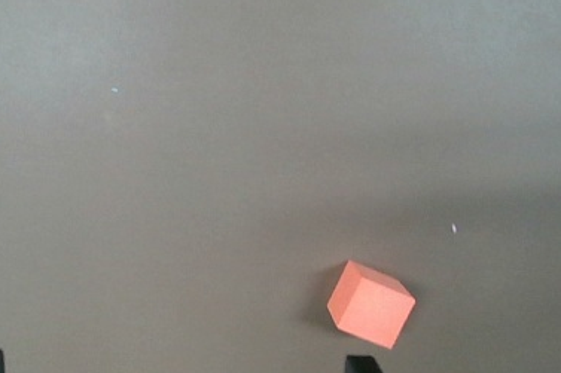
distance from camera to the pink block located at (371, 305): 59.0 cm.
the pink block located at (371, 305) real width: 7.5 cm.
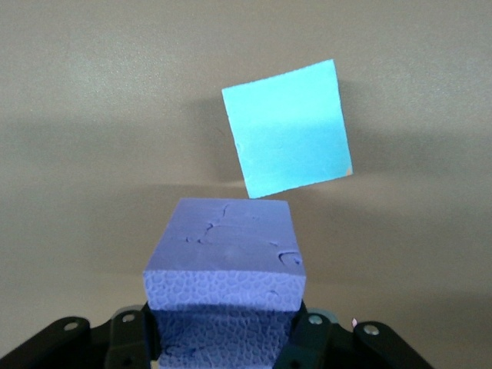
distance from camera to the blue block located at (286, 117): 15.5 cm.
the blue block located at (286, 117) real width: 5.7 cm.
